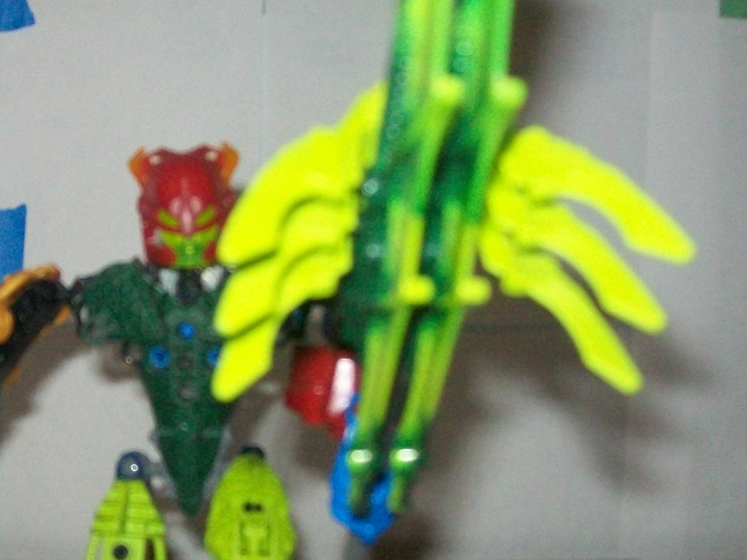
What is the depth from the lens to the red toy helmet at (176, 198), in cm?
43.7
